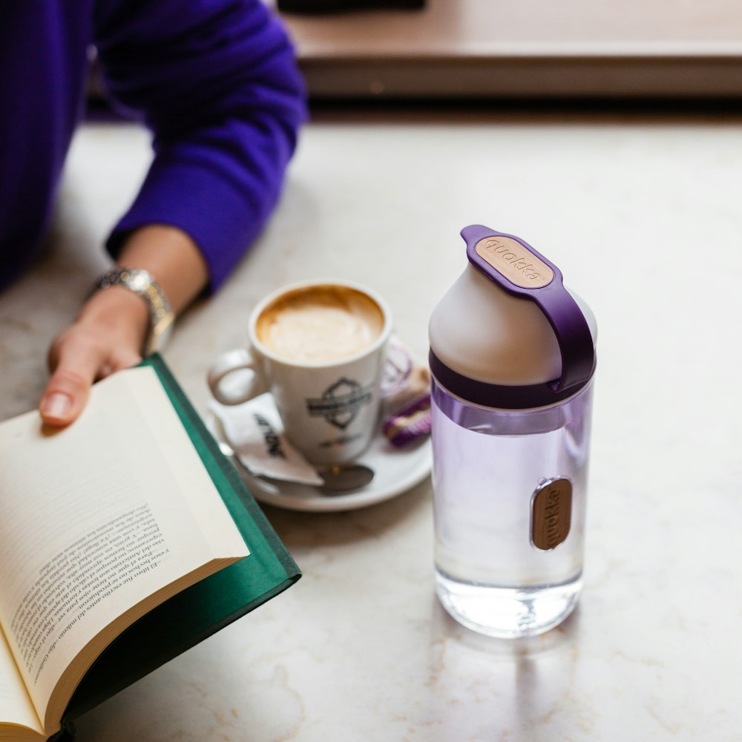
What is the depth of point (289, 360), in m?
0.68
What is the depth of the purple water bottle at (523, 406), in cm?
49.6
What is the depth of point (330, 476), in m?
0.68
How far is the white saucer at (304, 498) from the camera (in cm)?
66.9
